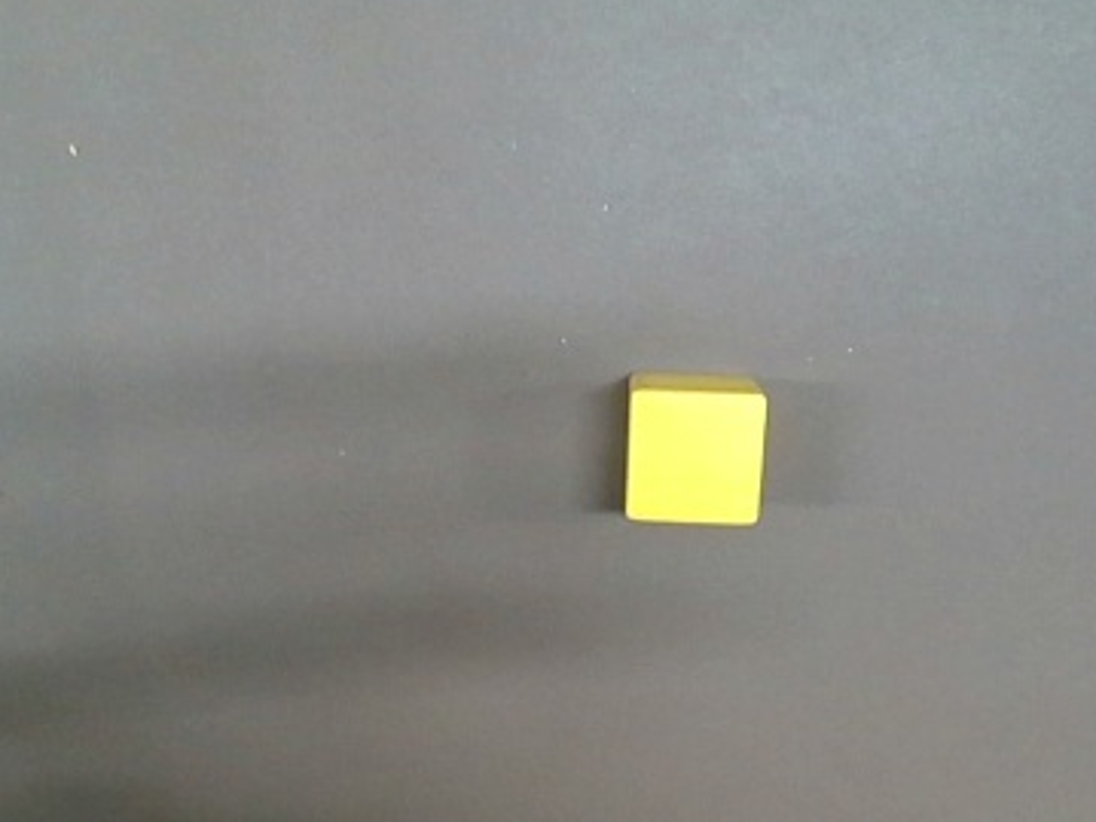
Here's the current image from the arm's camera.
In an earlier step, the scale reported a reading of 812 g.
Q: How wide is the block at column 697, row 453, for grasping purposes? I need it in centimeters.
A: 5.2
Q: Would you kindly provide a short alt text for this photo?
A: Yellow block on a grey surface
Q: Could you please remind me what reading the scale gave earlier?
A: The scale gave a reading of 812 g.
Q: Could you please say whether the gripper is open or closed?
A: The gripper isn't visible in this photo, so I can't tell whether it is open or closed.
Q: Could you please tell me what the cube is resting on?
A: The cube is resting on a plain grey surface.
